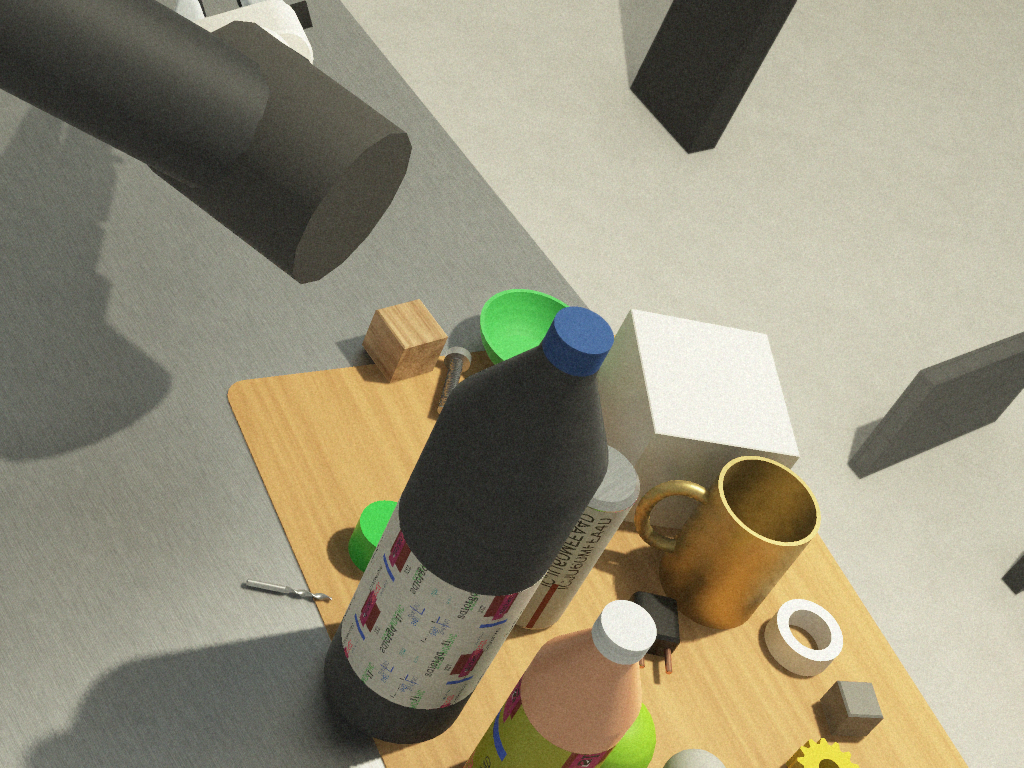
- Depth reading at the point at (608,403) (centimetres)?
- Roughly 112.1 centimeters.
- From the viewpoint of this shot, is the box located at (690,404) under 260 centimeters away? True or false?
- true
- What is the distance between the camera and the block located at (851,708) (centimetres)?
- The block located at (851,708) sits about 102.6 centimeters away.
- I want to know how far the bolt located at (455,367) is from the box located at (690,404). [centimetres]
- I get 17.4 centimeters.
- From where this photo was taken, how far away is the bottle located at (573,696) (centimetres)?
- The bottle located at (573,696) sits about 81.0 centimeters away.
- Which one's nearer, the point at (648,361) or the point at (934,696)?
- The point at (648,361) is closest.
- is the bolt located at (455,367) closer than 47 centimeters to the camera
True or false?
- false
